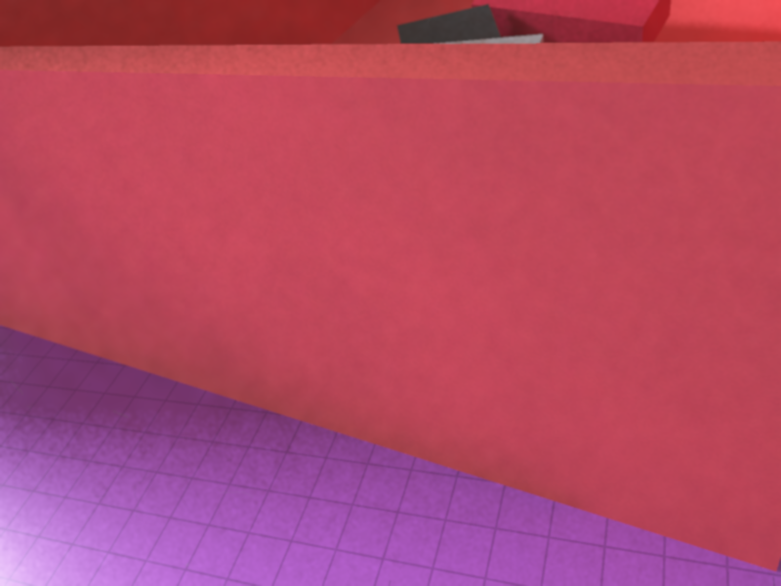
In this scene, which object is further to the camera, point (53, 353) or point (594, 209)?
point (53, 353)

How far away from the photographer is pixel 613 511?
0.571 feet

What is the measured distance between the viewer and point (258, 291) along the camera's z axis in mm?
182

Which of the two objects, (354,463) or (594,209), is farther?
(354,463)

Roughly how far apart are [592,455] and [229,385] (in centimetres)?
12.2

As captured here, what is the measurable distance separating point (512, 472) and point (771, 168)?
0.365 ft

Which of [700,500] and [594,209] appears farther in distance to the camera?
[700,500]

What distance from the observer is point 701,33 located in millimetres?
351

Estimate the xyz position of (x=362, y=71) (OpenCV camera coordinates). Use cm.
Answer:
(-0.5, -3.8, 12.0)

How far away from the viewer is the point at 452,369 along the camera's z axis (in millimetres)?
165

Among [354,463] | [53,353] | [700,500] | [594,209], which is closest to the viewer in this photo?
[594,209]

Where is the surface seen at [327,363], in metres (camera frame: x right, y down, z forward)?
(-0.017, 0.019, 0.191)

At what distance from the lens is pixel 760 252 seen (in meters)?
0.106

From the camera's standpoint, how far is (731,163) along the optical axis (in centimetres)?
9.8

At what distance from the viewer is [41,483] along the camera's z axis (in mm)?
229

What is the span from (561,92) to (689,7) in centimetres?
32.9

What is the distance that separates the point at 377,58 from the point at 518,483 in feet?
0.388

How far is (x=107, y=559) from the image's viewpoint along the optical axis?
0.662 ft

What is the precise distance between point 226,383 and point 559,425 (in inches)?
4.64

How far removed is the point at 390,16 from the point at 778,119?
1.351 ft

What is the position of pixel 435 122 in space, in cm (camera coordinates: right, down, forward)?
(0.8, -2.9, 11.8)

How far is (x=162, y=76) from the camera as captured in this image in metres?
0.143

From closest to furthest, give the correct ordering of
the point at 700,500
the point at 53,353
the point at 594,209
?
the point at 594,209 → the point at 700,500 → the point at 53,353
